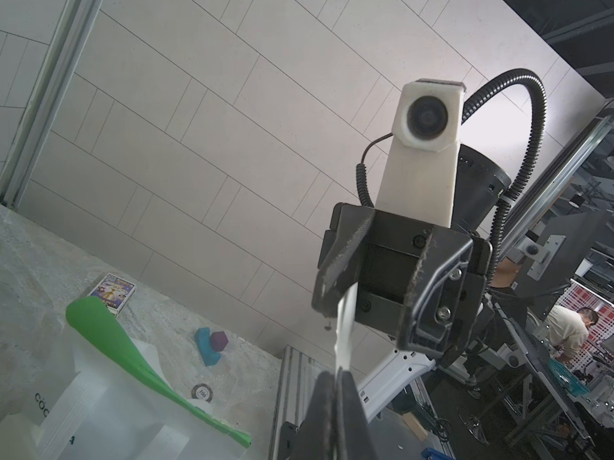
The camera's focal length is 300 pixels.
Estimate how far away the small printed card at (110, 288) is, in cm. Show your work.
True size ~ 6.4 cm
Edge pixels: (100, 281), (126, 301)
Size in the image = sqrt((126 - 100)**2 + (301 - 281)**2) = 33 px
Distance from the camera = focal length * true size / size in the image = 300 * 6.4 / 33 = 58.2 cm
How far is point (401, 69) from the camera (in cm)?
63.1
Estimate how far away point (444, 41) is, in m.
0.619
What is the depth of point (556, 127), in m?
0.680
